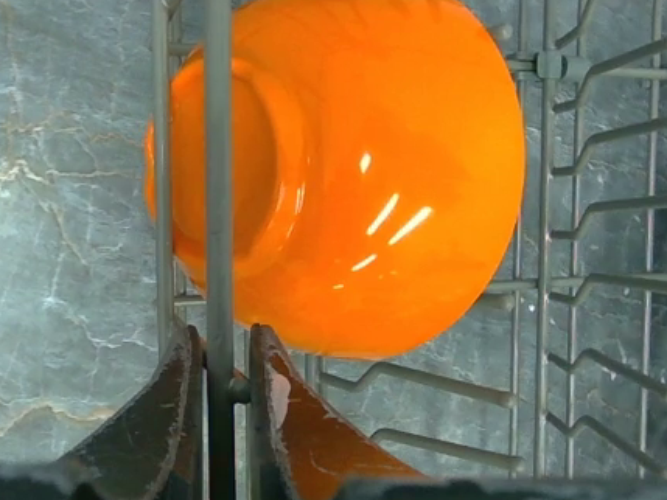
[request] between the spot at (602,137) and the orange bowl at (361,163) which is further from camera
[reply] The spot at (602,137).
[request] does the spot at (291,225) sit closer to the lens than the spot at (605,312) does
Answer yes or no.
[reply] Yes.
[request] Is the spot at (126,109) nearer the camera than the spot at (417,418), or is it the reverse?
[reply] The spot at (126,109).
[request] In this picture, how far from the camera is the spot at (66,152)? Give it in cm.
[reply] 25.3 centimetres.
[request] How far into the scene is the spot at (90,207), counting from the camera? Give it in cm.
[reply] 25.7 centimetres.
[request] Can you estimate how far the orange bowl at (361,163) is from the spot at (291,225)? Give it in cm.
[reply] 2.2 centimetres.
